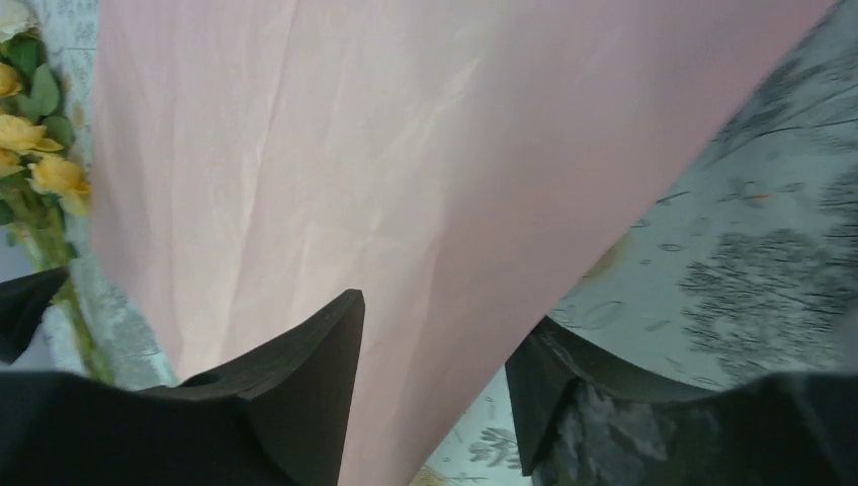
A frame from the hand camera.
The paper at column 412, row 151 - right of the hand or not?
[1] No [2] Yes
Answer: [1]
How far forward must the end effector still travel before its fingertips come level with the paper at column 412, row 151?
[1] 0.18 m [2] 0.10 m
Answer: [2]
